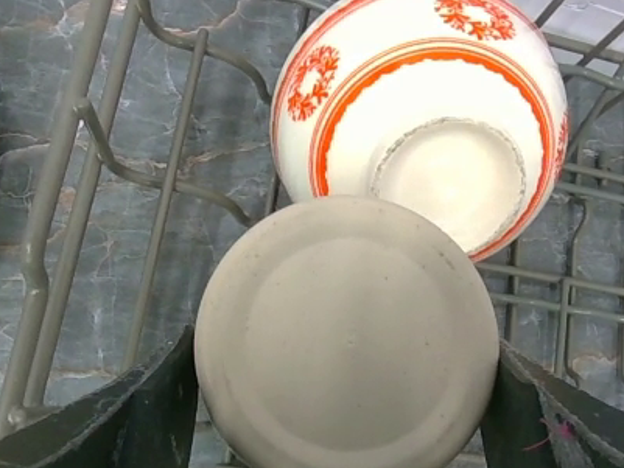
- proximity winner the point at 386,355 vs the point at 497,115: point at 386,355
- the point at 44,92 distance from lens (m): 0.265
- farther-by the point at 620,370 vs the point at 411,90 (m): 0.086
- distance the point at 620,370 to the point at 44,92 (m): 0.283
- extra depth of the point at 161,333 over the point at 411,286 (m): 0.126
